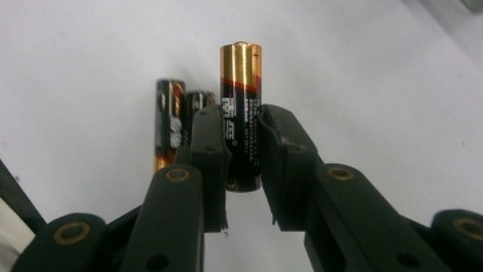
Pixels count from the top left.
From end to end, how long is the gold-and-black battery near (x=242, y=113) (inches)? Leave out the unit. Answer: 1.9
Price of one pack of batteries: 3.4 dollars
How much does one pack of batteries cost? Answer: One pack of batteries costs 3.4 dollars.
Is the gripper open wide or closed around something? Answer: Closed around something
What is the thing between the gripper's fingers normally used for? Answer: It is normally used to power small electronic devices.
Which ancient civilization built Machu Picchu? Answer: The Inca
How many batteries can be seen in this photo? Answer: Three batteries
